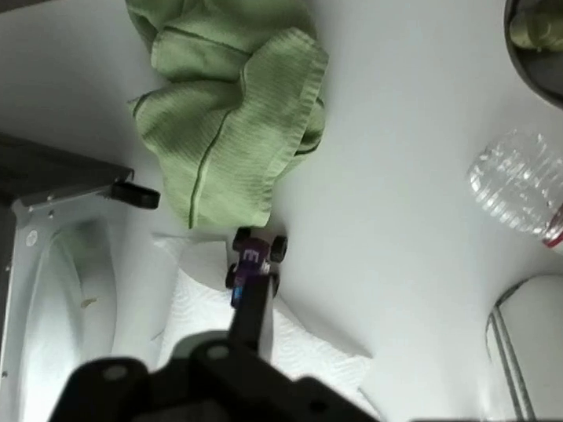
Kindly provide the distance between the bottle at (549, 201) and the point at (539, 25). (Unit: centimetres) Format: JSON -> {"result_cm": 17.5}
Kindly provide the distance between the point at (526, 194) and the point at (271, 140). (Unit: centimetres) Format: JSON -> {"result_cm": 24.3}
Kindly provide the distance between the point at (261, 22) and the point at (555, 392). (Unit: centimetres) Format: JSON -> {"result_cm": 37.7}
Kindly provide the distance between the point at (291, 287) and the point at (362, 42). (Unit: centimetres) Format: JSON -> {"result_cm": 25.5}
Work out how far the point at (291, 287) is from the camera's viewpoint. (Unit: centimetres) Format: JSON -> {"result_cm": 60.4}
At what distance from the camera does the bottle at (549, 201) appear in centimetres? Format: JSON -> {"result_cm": 52.6}
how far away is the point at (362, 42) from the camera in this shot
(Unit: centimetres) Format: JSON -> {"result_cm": 54.3}
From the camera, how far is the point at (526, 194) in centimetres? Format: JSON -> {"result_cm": 52.7}
